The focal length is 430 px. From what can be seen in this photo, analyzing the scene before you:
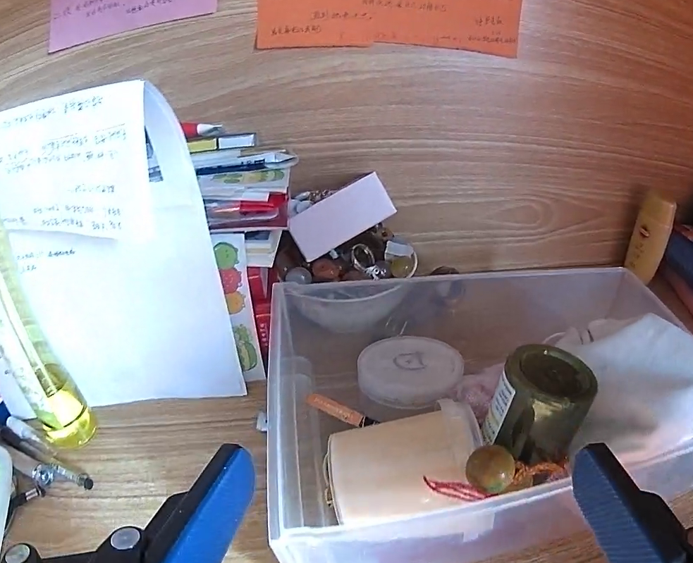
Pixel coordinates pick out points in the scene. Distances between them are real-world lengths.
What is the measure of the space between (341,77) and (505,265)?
243 mm

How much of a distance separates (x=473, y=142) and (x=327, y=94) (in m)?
0.130

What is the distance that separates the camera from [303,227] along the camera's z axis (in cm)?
29.8

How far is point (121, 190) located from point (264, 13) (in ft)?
0.660

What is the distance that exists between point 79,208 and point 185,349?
123 millimetres

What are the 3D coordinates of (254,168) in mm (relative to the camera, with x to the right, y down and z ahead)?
(-59, -71, 263)

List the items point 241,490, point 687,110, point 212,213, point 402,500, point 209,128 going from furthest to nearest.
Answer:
1. point 687,110
2. point 209,128
3. point 212,213
4. point 402,500
5. point 241,490

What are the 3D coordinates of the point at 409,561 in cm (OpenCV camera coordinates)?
(2.4, 12.2, 16.0)

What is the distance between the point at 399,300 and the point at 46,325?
0.242 m

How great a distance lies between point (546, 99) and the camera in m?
0.333

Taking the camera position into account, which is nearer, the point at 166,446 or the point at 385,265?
the point at 166,446

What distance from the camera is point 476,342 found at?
0.303 m

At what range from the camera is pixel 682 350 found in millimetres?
155

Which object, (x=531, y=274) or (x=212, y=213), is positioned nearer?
(x=212, y=213)

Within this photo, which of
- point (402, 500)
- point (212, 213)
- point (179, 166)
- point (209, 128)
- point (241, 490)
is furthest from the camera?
point (209, 128)

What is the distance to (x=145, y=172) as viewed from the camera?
0.161 m

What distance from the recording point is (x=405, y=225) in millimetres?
385

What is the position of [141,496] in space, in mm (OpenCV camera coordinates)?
(-130, 124, 219)

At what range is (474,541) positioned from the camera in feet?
0.508

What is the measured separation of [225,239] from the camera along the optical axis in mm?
258

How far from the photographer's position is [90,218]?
0.577ft

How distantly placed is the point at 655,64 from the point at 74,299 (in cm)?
52.6

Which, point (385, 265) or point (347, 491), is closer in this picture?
point (347, 491)
